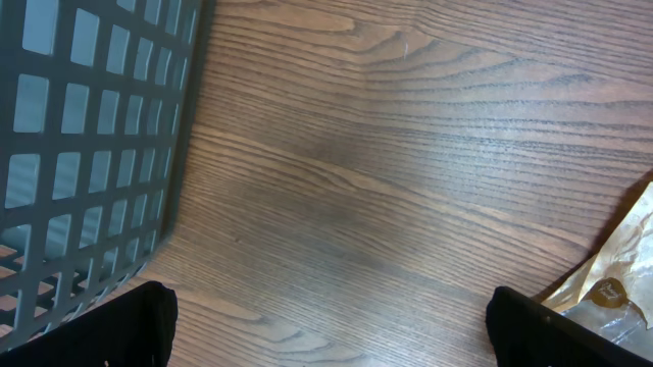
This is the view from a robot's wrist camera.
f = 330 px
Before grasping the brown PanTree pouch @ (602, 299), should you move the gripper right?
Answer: yes
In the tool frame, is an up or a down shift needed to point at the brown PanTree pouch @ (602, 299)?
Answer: down
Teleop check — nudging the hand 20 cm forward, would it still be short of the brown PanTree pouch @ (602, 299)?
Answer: no
